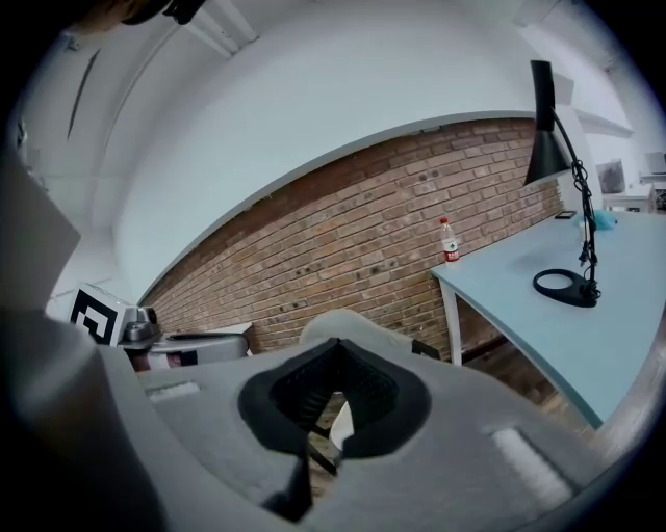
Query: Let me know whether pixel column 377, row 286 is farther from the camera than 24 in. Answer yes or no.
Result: yes
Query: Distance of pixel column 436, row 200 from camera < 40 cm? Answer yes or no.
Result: no
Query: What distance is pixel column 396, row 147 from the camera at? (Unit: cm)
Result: 64.8 cm
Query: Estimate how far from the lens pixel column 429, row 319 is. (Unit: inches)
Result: 30.8 in
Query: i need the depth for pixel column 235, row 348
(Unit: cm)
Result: 13.9 cm
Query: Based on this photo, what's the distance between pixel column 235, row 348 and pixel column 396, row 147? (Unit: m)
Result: 0.929 m
